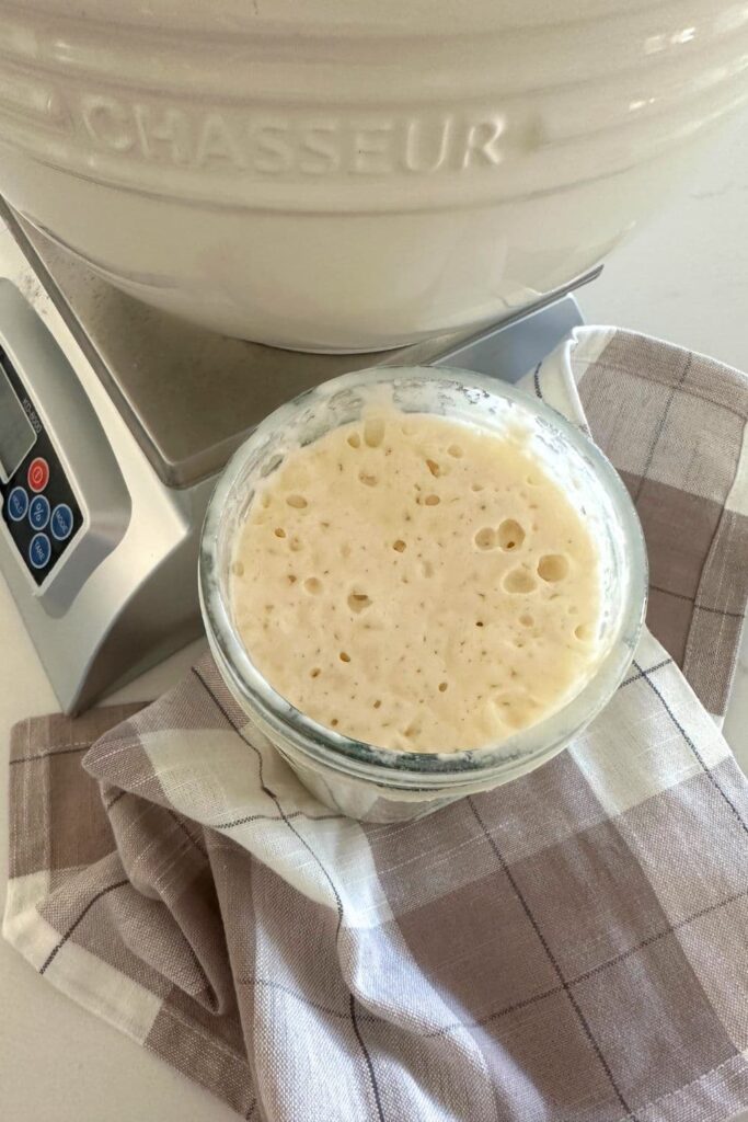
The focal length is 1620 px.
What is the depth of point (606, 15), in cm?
30.5
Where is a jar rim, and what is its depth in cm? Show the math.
Pixel: (404, 760)
Endpoints: (205, 616), (643, 616)
Size in the image = 643 − 205 = 438 px
Real size ≈ 10.5 cm
Distance = focal length × real size / size in the image = 1620 × 10.5 / 438 = 38.8 cm
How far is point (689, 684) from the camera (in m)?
0.478
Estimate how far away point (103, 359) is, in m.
0.438
